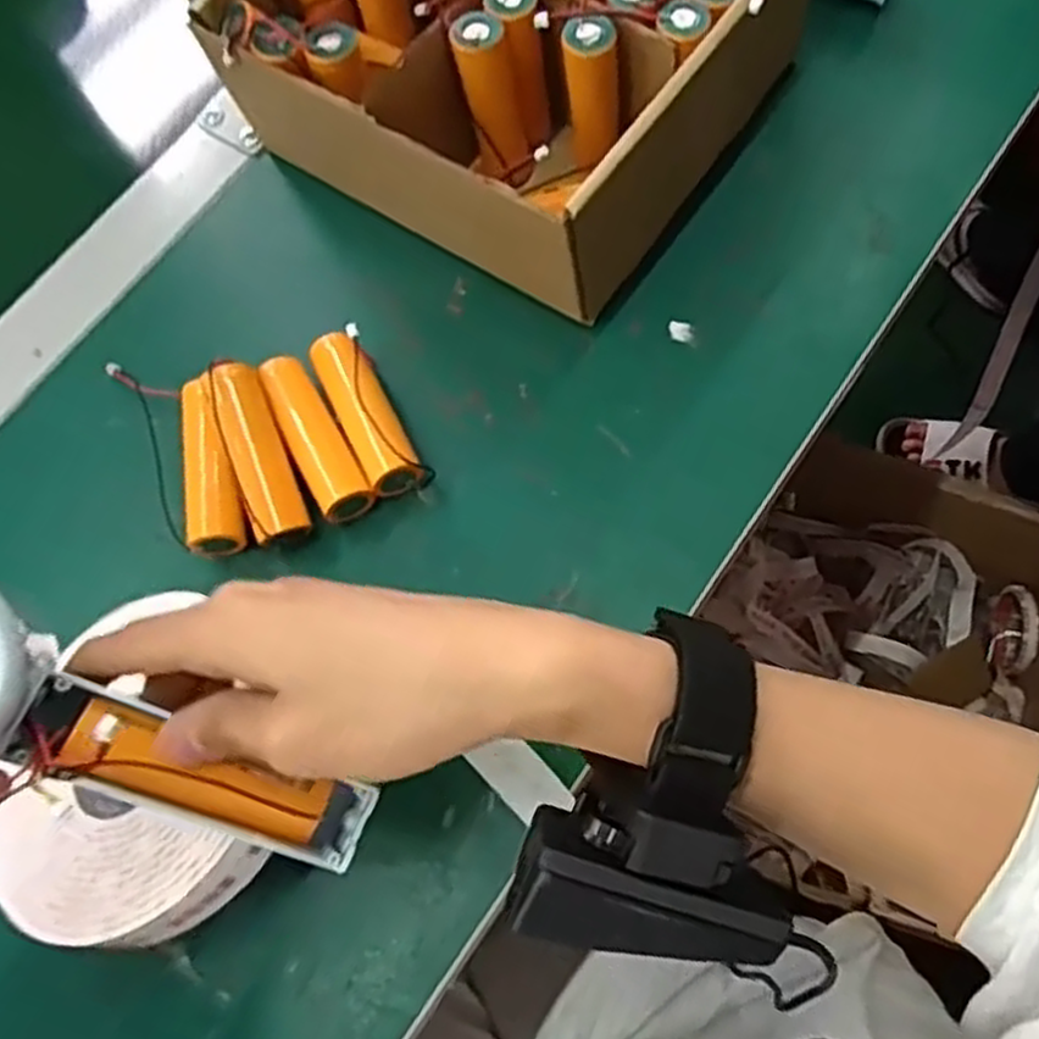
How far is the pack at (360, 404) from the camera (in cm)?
35.9
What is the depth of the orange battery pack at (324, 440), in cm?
36.3
